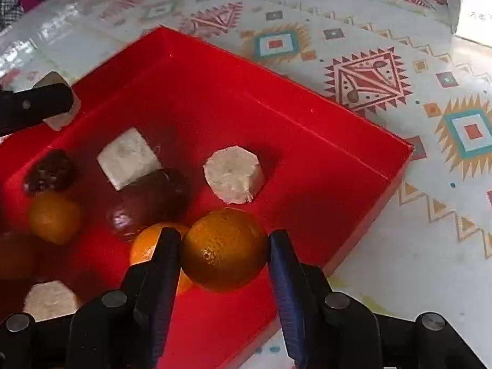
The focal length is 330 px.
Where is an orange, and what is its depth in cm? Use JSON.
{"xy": [224, 247], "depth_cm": 11.1}
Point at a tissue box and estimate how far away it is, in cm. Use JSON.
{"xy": [472, 7], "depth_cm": 20.7}
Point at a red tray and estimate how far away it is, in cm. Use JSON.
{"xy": [333, 167], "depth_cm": 18.5}
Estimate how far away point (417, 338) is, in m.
0.061
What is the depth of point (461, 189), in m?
0.158
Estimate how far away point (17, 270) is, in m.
0.162
